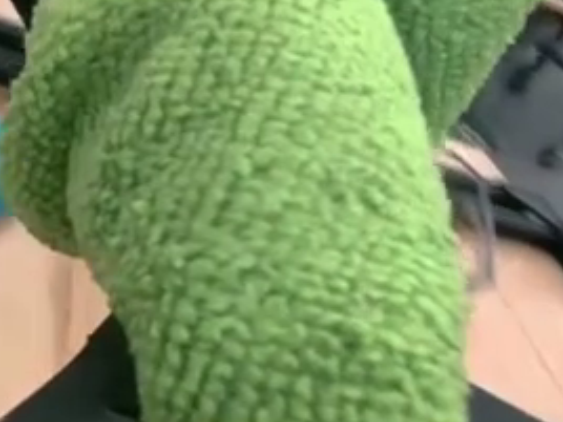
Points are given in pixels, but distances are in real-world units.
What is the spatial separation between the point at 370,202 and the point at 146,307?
22 millimetres

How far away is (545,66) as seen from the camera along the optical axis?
4333 millimetres

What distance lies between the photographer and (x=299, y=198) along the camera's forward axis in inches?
2.46

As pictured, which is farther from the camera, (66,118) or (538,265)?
(538,265)

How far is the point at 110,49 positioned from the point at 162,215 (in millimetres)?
20

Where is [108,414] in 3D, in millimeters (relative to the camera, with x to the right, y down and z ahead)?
(-15, 18, 58)

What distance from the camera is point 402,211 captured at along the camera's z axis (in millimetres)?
65

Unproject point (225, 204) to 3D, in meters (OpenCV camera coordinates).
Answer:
(-0.005, -0.001, 0.062)

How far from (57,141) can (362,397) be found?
0.142 ft

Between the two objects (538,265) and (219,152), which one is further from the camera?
(538,265)

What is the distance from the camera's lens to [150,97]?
6.7 centimetres

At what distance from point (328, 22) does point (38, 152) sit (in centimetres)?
3.6

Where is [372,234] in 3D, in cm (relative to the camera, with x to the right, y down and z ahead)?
(0.8, 0.2, 6.3)

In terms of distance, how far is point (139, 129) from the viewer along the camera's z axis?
0.07m

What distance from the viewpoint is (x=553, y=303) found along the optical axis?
63.7cm

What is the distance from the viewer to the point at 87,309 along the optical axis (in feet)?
1.18

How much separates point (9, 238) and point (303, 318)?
13.71 inches

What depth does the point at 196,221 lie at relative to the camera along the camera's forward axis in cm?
6.3

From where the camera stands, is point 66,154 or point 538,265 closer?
point 66,154

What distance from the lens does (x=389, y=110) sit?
6.9 centimetres
